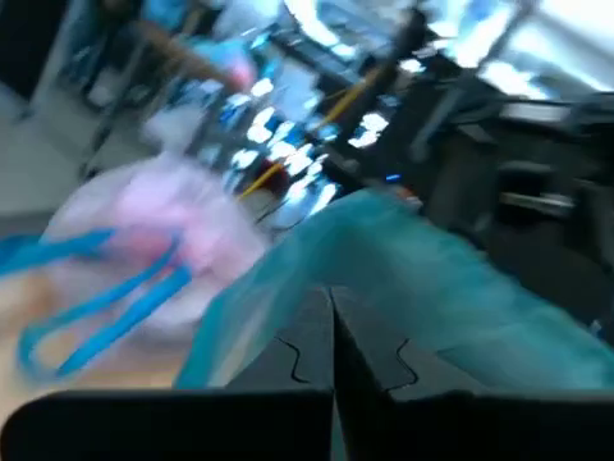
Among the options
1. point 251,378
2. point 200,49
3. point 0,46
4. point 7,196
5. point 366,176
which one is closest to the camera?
point 251,378

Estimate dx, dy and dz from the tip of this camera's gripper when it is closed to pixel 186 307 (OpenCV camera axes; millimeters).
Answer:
(-127, 56, 294)

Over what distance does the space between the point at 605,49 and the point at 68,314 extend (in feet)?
11.634

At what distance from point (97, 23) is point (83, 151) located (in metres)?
1.064

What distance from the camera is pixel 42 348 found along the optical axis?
0.997ft

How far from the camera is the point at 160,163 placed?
488mm

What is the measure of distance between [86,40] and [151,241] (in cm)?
340.3

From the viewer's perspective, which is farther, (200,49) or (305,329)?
(200,49)

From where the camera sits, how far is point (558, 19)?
2.805 meters

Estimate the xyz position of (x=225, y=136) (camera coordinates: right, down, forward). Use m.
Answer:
(-0.556, -0.642, 2.827)

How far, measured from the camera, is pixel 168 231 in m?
0.391

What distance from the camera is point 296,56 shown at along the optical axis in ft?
10.022

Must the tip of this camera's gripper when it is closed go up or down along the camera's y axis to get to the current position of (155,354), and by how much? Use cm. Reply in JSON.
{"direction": "down", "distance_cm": 9.3}

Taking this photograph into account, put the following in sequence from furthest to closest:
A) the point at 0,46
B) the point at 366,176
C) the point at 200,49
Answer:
1. the point at 0,46
2. the point at 200,49
3. the point at 366,176

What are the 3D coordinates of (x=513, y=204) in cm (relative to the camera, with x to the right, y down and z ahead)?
(20.0, -2.5, 40.4)

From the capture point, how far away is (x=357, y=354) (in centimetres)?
7.4

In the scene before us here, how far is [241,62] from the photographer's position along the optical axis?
8.407 ft

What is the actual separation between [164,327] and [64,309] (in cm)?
8.4

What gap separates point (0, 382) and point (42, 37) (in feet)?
11.078

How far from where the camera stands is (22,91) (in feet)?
9.654

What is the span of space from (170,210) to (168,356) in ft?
0.463

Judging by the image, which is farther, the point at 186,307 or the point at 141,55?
the point at 141,55

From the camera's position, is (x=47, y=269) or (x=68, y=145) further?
(x=68, y=145)

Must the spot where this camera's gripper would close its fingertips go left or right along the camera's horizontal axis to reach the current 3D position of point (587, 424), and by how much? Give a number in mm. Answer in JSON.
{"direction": "right", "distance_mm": 17}

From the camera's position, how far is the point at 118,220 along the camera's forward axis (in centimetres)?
37.4

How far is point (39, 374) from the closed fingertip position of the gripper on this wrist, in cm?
29.1

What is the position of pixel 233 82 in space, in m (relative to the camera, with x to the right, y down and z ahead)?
(-0.446, -0.895, 2.505)
